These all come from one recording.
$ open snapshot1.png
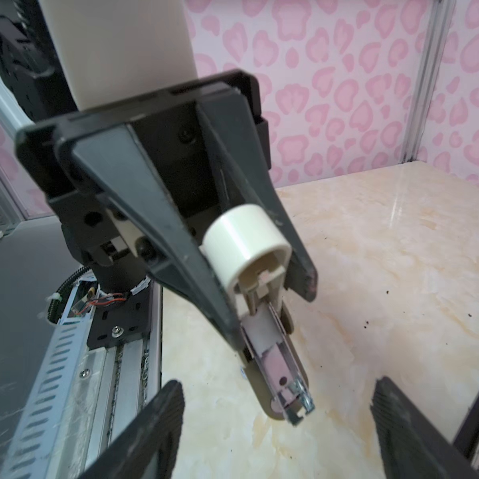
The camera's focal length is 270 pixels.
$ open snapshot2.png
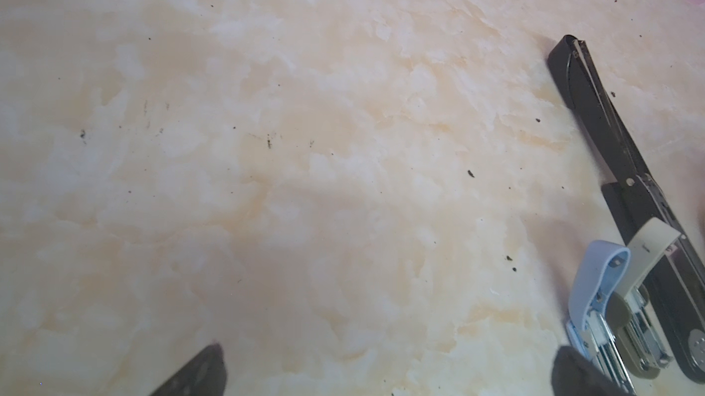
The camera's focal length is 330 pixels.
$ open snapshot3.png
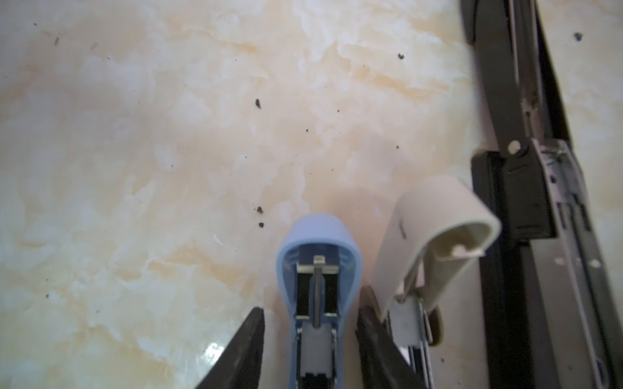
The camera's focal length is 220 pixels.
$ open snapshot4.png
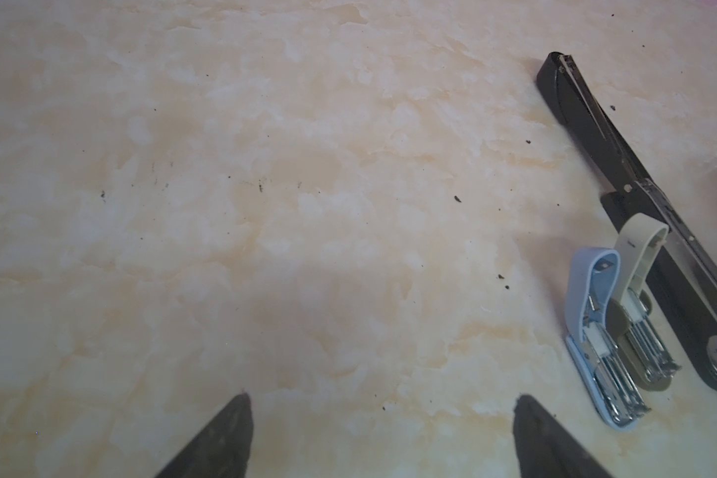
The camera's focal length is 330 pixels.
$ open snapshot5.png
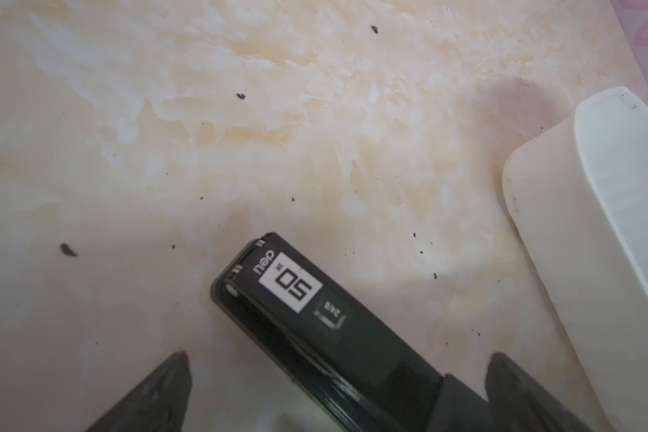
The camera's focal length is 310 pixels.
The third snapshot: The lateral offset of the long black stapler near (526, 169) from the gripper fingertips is 104 millimetres to the right.
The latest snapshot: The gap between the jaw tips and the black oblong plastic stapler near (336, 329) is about 19 millimetres.
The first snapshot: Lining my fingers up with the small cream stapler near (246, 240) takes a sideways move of 7 millimetres to the left.
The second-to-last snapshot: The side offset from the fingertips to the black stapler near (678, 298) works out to 226 millimetres to the right.
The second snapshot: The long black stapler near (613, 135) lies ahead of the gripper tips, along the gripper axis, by 209 millimetres.
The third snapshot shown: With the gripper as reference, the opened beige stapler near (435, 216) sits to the right.
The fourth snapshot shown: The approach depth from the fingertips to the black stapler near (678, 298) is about 135 millimetres.
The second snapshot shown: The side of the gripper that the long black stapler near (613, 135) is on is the right.
